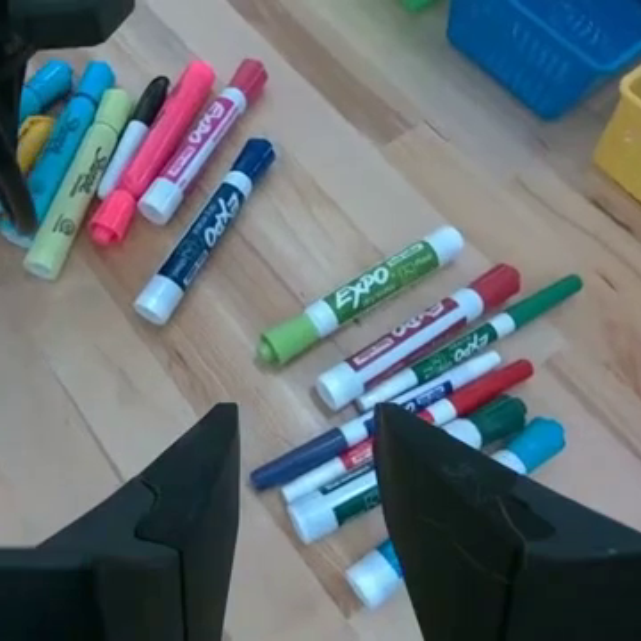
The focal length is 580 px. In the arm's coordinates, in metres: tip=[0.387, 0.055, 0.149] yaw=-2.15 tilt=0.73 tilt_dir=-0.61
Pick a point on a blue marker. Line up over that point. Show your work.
Blue marker: at (155, 303)
Going straight down, the gripper lands at: (264, 496)
Offset right in the image ≈ -0.053 m
Offset up in the image ≈ 0.088 m
Image right, in the arm's axes = (cos(yaw), sin(yaw)) = (cos(-2.15), sin(-2.15)) = (-0.547, -0.837)
Image up, in the arm's axes = (-sin(yaw), cos(yaw)) = (0.837, -0.547)
Move = offset right × image right + offset up × image up = -0.053 × (-0.547, -0.837) + 0.088 × (0.837, -0.547) = (0.103, -0.004) m
New position = tip + move = (0.387, 0.055) + (0.103, -0.004) = (0.490, 0.051) m
Distance to move = √(0.103² + (-0.004)²) = 0.103 m
Lined up before the move (within 0.02 m)? 0.103 ≥ 0.02, so no
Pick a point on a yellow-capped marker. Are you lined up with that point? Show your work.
Yellow-capped marker: at (57, 232)
Going straight down, the gripper lands at: (264, 496)
Offset right in the image ≈ -0.105 m
Offset up in the image ≈ 0.127 m
Image right, in the arm's axes = (cos(yaw), sin(yaw)) = (cos(-2.15), sin(-2.15)) = (-0.547, -0.837)
Image up, in the arm's axes = (-sin(yaw), cos(yaw)) = (0.837, -0.547)
Move = offset right × image right + offset up × image up = -0.105 × (-0.547, -0.837) + 0.127 × (0.837, -0.547) = (0.164, 0.018) m
New position = tip + move = (0.387, 0.055) + (0.164, 0.018) = (0.551, 0.073) m
Distance to move = √(0.164² + 0.018²) = 0.165 m
Lined up (within 0.02 m)? 0.165 ≥ 0.02, so no
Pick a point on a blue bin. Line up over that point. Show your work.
Blue bin: at (552, 45)
Going straight down, the gripper lands at: (264, 496)
Offset right in the image ≈ 0.153 m
Offset up in the image ≈ 0.226 m
Image right, in the arm's axes = (cos(yaw), sin(yaw)) = (cos(-2.15), sin(-2.15)) = (-0.547, -0.837)
Image up, in the arm's axes = (-sin(yaw), cos(yaw)) = (0.837, -0.547)
Move = offset right × image right + offset up × image up = 0.153 × (-0.547, -0.837) + 0.226 × (0.837, -0.547) = (0.105, -0.252) m
New position = tip + move = (0.387, 0.055) + (0.105, -0.252) = (0.492, -0.197) m
Distance to move = √(0.105² + (-0.252)²) = 0.273 m
Lined up before the move (within 0.02 m)? 0.273 ≥ 0.02, so no
